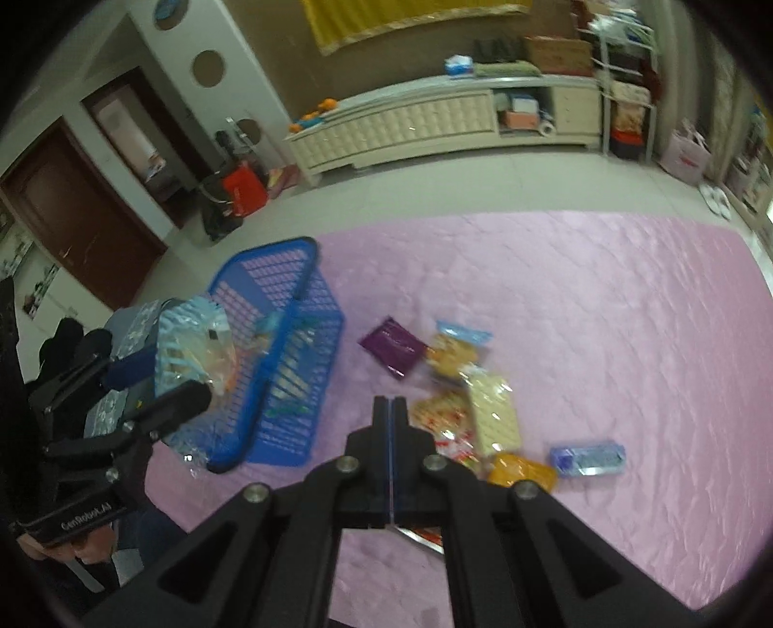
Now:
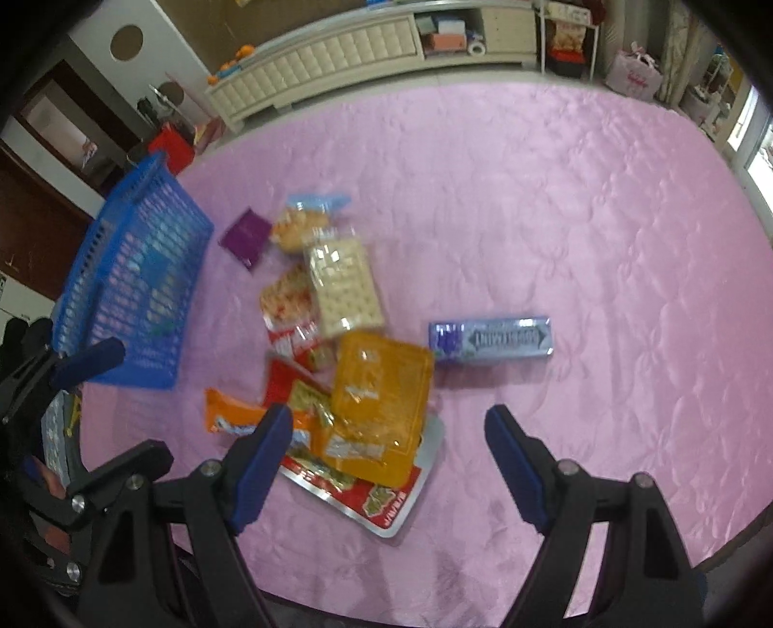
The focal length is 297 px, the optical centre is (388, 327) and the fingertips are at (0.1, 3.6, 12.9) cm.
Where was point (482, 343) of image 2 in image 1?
[585, 465]
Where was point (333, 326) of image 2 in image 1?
[489, 448]
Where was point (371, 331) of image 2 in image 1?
[513, 453]
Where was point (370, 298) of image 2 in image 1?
[514, 428]
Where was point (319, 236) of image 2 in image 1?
[474, 370]
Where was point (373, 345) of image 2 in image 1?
[514, 463]
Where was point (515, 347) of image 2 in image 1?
[603, 467]
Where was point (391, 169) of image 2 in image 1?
[520, 307]
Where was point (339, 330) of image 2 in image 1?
[493, 451]
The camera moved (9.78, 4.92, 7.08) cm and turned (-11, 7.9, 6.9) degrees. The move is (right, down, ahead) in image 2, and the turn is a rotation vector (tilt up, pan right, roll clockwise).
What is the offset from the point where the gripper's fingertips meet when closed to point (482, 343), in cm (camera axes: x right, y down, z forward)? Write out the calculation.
Same point in image 1: (585, 465)
Lens distortion: too large to triangulate
Depth by eye ≈ 16.8 cm
Right of the camera ≈ 5.5 cm
Down from the camera ≈ 1.0 cm
Offset = (right, down, depth) - fingertips = (5.5, 1.0, 16.8) - (0.1, 3.6, 12.9) = (5.4, -2.6, 3.9) cm
If I closed now, would that point be between the fingertips? no
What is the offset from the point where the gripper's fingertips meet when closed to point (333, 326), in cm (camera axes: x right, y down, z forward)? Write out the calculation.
Same point in image 1: (489, 448)
Lens distortion: too large to triangulate
Depth by eye ≈ 19.4 cm
Right of the camera = (x - centre x) × depth / focal length = (333 - 388) × 19.4 / 297 = -3.6 cm
Down from the camera = (y - centre y) × depth / focal length = (326 - 327) × 19.4 / 297 = -0.1 cm
Offset = (right, down, depth) - fingertips = (-3.6, -0.1, 19.4) - (0.1, 3.6, 12.9) = (-3.7, -3.7, 6.5) cm
If I closed now, would that point be between the fingertips? no
